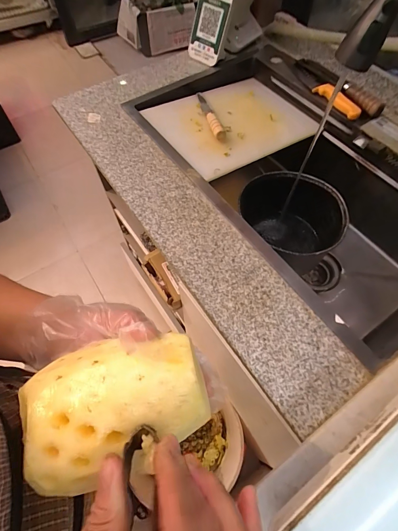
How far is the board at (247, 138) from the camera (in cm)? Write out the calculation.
Opposite edges: (140, 112), (317, 126)
Actual size across the line of sight: about 42.5 cm
Apparent size = sqrt((317 - 140)^2 + (126 - 112)^2) = 178 px
Focal length: about 300 px
Depth = focal length * actual size / apparent size = 300 * 42.5 / 178 = 71.6 cm
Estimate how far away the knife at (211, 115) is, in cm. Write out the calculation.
Opposite edges: (197, 93), (224, 141)
Actual size across the line of sight: about 13.0 cm
Apparent size = sqrt((224 - 197)^2 + (141 - 93)^2) = 55 px
Depth = focal length * actual size / apparent size = 300 * 13.0 / 55 = 70.9 cm
